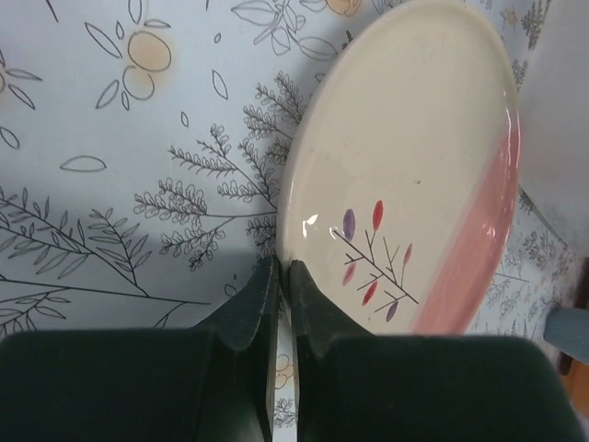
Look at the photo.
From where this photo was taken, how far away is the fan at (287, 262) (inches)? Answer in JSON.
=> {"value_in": null}
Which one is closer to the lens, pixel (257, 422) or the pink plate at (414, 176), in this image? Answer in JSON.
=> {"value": "pixel (257, 422)"}
